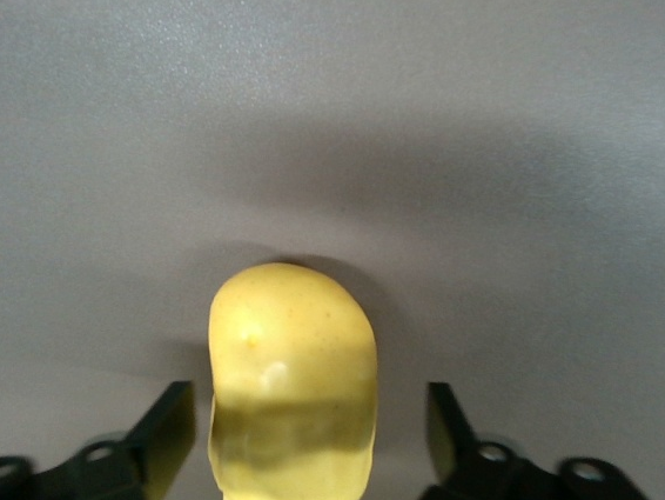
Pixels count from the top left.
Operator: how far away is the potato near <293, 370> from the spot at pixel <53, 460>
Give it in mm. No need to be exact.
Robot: 139 millimetres
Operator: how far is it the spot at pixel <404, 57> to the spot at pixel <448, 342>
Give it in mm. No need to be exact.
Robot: 102 millimetres
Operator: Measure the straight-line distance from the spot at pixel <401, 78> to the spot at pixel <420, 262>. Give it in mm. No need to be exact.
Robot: 63 millimetres
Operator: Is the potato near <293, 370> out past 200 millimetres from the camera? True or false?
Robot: False
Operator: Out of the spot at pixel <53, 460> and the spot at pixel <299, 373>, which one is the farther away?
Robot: The spot at pixel <53, 460>
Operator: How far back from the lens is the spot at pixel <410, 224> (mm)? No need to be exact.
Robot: 159 millimetres
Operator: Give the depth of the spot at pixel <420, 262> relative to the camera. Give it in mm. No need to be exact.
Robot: 163 millimetres
